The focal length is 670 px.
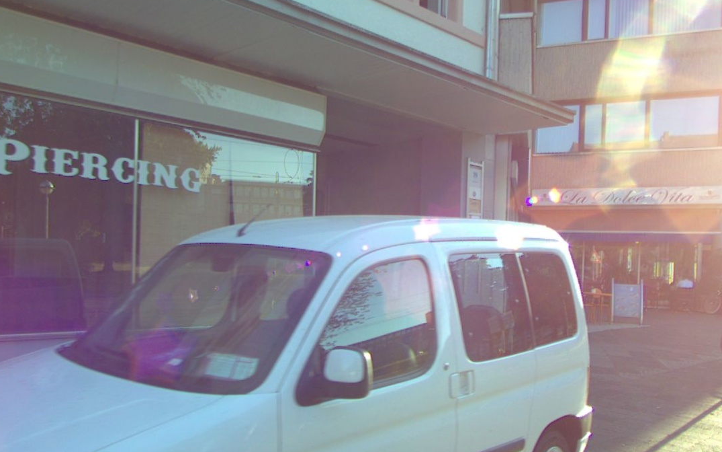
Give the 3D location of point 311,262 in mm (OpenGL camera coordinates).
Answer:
(-214, -146, -2795)

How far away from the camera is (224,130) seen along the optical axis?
754 centimetres

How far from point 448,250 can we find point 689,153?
24.6m

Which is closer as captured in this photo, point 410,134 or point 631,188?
point 410,134

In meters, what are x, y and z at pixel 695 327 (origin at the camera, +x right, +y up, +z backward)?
(7.99, -2.44, -17.88)

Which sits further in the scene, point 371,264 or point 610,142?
point 610,142

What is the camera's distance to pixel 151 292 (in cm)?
329

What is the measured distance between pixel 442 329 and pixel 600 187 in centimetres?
2422

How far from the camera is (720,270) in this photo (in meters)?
25.6

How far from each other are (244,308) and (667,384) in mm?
8201

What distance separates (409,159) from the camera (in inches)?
497

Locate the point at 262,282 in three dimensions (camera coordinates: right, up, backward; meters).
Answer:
(-0.42, -0.23, -2.79)

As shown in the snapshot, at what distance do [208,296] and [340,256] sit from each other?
23.6 inches

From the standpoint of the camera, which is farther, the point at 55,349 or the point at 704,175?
the point at 704,175

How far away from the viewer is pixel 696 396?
8735 mm

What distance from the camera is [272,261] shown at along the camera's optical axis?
2.99 metres

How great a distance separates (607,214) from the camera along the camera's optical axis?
85.3 feet

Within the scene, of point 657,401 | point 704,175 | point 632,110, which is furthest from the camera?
point 632,110

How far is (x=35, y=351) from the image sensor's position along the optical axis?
118 inches

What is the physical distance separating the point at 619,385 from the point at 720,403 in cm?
108

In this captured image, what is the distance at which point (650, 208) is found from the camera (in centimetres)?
2589

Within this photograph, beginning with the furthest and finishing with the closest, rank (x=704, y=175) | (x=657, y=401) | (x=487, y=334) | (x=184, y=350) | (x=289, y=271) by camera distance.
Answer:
(x=704, y=175), (x=657, y=401), (x=184, y=350), (x=487, y=334), (x=289, y=271)

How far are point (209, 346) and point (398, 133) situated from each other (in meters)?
8.80
